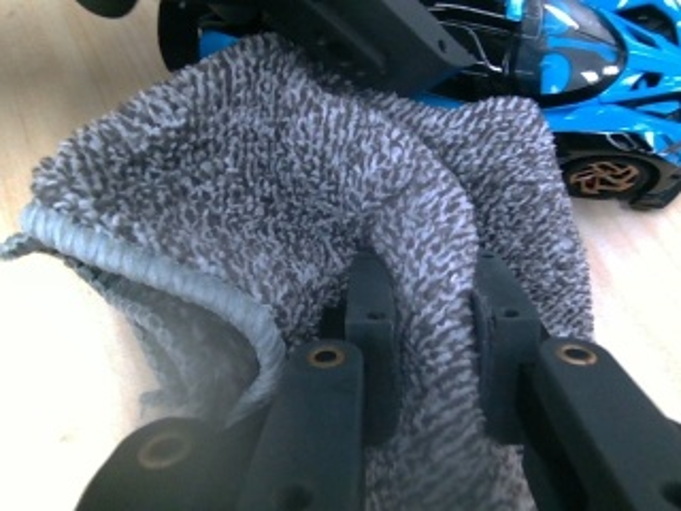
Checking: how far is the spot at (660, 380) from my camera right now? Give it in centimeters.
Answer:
10.9 centimeters.
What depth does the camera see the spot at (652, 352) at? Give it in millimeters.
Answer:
112 millimeters.
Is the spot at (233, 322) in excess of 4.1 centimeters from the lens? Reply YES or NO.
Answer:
YES.
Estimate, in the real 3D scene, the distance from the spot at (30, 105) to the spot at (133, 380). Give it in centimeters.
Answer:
9.9 centimeters.
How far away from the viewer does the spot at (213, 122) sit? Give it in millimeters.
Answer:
83 millimeters.
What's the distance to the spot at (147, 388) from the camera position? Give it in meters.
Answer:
0.123 meters.
